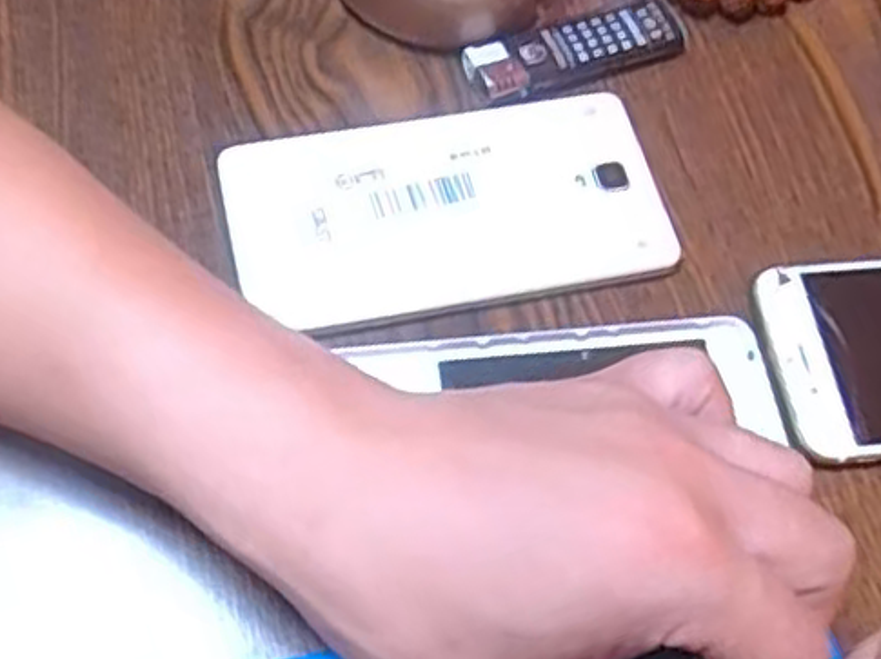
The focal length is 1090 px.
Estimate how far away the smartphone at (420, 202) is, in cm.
36.1
